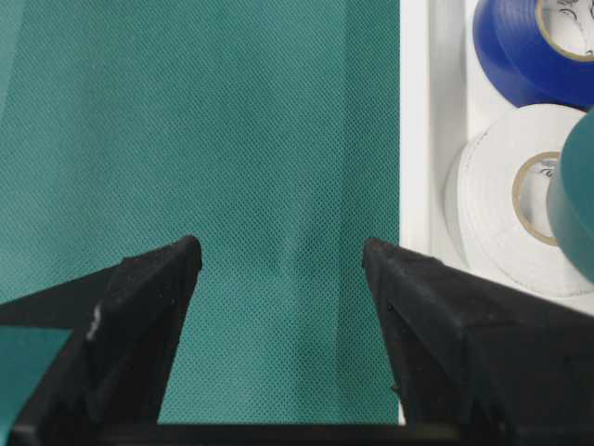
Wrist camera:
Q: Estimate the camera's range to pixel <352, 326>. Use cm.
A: 23.1
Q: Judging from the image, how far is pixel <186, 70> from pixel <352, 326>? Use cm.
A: 12.0
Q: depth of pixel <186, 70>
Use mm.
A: 240
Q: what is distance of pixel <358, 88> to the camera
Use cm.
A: 24.9
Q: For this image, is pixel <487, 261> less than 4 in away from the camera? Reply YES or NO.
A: NO
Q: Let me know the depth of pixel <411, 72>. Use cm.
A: 20.7
